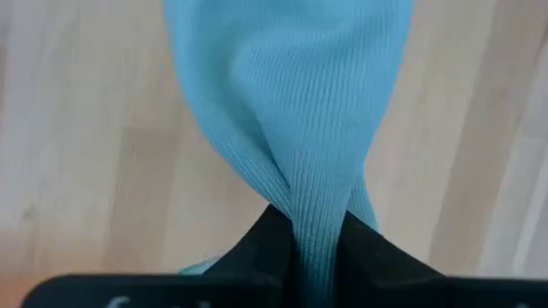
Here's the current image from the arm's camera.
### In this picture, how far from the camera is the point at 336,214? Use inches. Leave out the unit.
3.3

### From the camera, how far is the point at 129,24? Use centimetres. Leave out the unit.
24.5

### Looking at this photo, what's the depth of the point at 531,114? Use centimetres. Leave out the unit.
27.3

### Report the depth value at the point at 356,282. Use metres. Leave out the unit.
0.063

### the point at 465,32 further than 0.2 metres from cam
yep

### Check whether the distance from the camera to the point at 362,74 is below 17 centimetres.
yep

